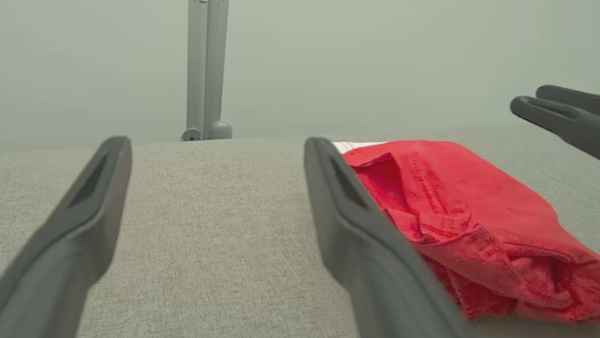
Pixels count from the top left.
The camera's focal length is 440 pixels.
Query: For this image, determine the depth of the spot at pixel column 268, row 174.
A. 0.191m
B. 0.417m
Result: B
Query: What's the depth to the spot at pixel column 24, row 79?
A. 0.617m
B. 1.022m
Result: A
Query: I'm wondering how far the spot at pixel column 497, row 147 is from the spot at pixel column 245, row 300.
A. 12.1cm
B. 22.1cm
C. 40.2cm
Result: C
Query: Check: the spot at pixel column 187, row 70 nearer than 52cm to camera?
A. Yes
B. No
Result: B
